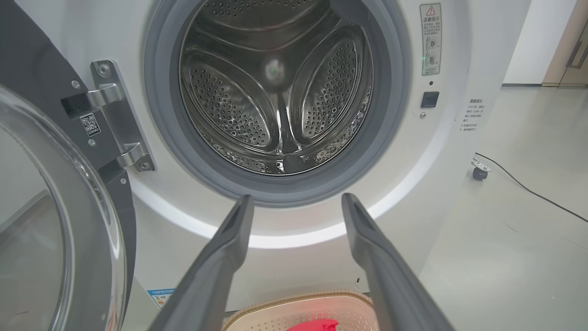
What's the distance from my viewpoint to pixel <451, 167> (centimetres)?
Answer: It's 33.1 centimetres away.
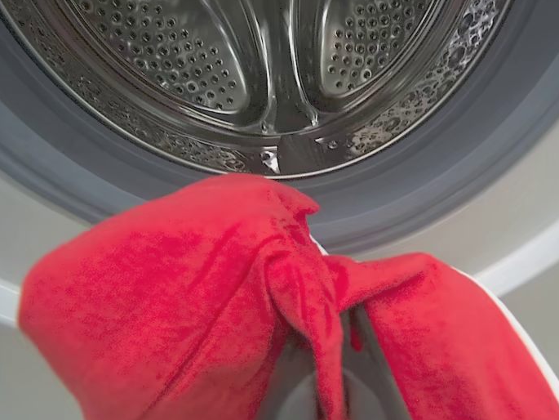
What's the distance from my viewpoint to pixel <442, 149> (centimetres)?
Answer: It's 22.1 centimetres away.
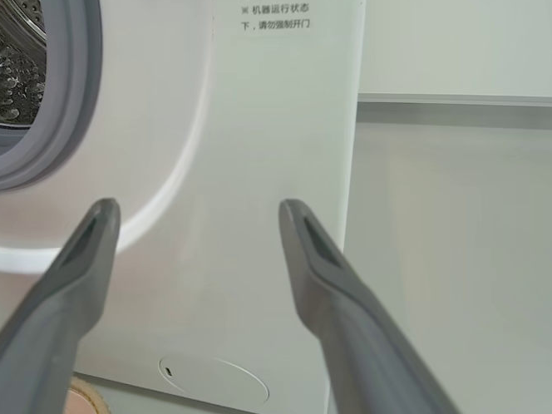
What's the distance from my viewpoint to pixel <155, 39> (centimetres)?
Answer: It's 18.6 centimetres away.
